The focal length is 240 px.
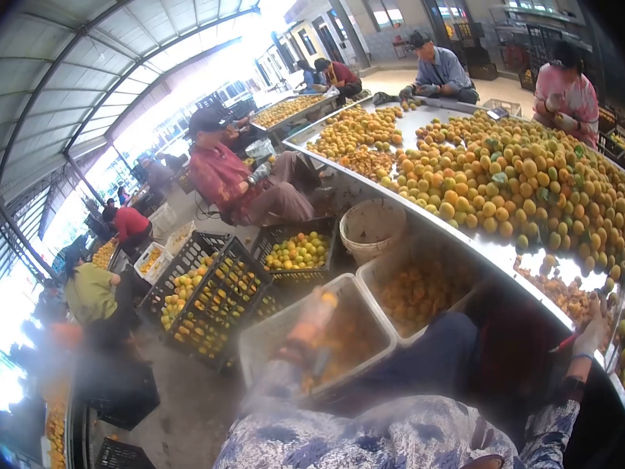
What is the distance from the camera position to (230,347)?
32.75 inches

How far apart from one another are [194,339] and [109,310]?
978 millimetres

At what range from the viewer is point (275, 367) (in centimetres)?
35.8

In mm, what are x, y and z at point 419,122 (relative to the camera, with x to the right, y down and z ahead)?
(705, -736, 1344)

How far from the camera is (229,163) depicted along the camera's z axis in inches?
49.71

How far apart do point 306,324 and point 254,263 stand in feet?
1.73

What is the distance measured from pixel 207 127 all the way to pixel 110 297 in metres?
1.28

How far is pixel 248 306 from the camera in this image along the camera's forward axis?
0.92 m

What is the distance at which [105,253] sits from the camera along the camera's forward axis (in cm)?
219.5

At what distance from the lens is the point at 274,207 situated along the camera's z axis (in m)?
1.26

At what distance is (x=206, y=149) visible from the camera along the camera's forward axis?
3.775 ft

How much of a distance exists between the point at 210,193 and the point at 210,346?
77.4 centimetres

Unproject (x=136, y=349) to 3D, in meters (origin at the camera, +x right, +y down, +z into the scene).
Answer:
(-1.139, 0.737, 1.115)

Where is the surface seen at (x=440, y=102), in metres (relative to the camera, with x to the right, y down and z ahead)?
(0.955, -0.980, 1.401)

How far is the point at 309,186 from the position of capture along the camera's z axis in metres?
1.73

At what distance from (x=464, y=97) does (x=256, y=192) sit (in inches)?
67.66

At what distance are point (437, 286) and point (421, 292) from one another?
7.9cm

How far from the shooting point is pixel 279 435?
6.90 inches
